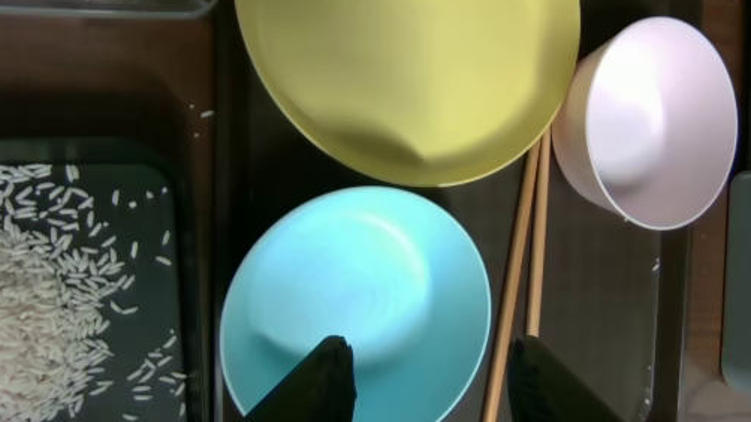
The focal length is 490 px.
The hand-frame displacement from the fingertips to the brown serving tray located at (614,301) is 12.6 cm to the right, 13.8 cm down and 18.8 cm forward.
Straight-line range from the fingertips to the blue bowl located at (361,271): 15.8 cm.
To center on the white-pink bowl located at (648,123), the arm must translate right.
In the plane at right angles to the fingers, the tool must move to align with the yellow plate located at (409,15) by 0.9 cm to the left and 4.2 cm up.
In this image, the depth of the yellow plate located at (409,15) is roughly 25.7 cm.
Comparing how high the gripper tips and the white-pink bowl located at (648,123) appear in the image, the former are lower.
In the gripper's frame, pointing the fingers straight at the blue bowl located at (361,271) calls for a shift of 3.3 cm to the left and 7.6 cm down.
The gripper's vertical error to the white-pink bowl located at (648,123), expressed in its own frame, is 3.0 cm down.
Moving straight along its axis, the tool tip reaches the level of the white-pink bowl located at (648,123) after 23.6 cm.
